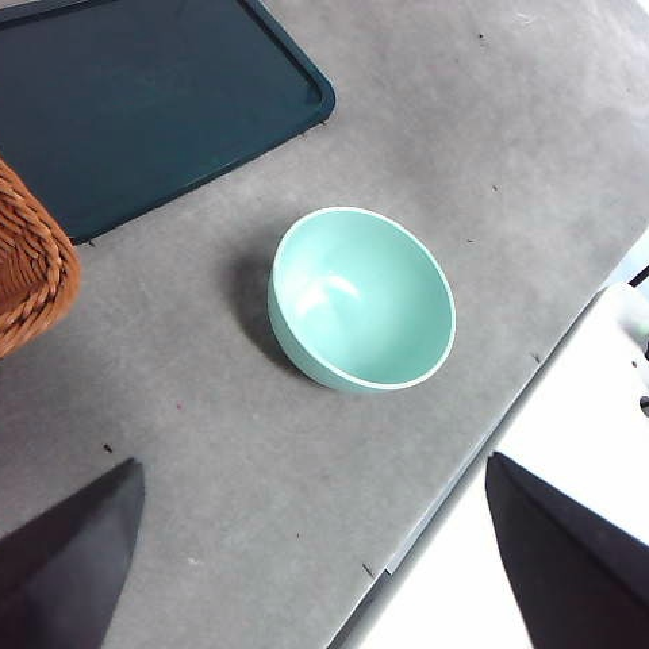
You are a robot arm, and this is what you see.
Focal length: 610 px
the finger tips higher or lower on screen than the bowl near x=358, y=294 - lower
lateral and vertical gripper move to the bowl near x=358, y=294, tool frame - 27 millimetres right, 56 millimetres down
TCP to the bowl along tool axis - 296 millimetres
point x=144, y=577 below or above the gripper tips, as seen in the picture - below
